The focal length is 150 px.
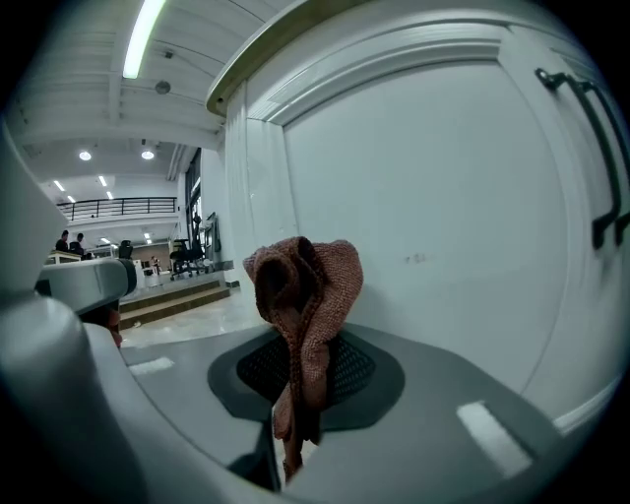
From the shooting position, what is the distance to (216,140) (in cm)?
228.0

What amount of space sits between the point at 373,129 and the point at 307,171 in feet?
0.185

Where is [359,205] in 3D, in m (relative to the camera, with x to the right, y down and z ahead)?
(0.030, -0.027, 0.091)

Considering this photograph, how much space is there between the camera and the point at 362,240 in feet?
0.305

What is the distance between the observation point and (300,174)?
0.112 metres

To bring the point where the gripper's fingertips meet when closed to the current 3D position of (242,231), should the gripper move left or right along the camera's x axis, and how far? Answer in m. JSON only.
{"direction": "left", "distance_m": 0.071}

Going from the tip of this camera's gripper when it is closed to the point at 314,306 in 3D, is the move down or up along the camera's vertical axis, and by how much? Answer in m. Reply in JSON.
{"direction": "up", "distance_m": 0.021}

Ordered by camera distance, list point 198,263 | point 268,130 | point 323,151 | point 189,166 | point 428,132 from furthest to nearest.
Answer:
point 189,166
point 198,263
point 268,130
point 323,151
point 428,132

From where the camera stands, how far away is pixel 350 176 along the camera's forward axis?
9.2 centimetres

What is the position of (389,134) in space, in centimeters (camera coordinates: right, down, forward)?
(4.7, -7.1, 7.4)

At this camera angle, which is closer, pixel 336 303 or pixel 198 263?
pixel 336 303

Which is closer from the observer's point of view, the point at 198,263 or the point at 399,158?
the point at 399,158

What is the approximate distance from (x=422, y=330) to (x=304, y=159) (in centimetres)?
14.9

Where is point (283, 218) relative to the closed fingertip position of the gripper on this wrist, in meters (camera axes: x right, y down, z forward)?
(-0.019, -0.077, 0.016)

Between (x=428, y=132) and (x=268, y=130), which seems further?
(x=268, y=130)

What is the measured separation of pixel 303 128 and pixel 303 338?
15.3 cm

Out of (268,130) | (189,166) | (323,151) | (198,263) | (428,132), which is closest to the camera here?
(428,132)

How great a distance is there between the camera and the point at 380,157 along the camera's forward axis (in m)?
0.080

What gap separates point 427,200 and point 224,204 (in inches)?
114.30

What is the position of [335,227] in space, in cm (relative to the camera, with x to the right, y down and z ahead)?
(1.5, -1.3, 10.2)

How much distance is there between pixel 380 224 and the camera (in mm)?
86

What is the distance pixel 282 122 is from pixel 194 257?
10.238 ft

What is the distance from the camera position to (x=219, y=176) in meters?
2.423

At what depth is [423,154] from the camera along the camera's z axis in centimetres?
6.6

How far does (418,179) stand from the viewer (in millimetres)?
70

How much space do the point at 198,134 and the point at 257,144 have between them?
343.8cm

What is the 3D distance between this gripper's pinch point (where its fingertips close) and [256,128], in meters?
0.190
